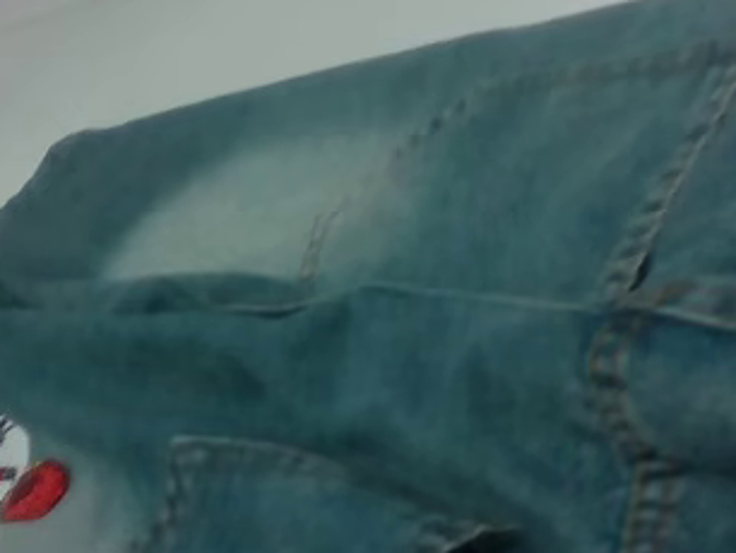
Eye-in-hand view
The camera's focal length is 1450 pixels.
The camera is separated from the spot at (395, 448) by 329 mm.
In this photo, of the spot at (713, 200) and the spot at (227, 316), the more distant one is the spot at (227, 316).
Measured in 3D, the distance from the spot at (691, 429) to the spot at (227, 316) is 158 mm.
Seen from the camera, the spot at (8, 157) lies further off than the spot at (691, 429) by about 443 mm.
